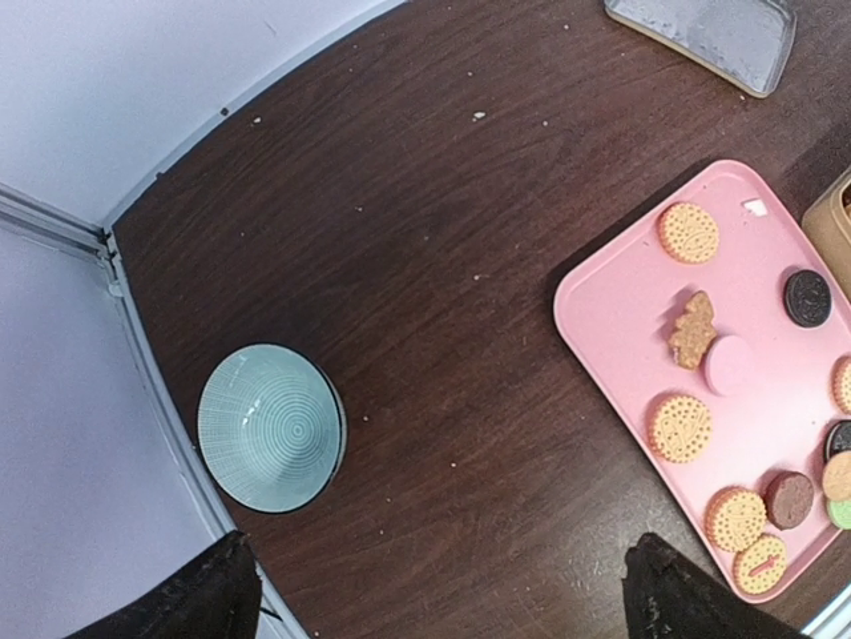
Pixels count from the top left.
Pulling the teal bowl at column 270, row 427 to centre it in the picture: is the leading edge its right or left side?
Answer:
right
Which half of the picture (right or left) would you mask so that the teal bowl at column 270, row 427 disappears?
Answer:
left
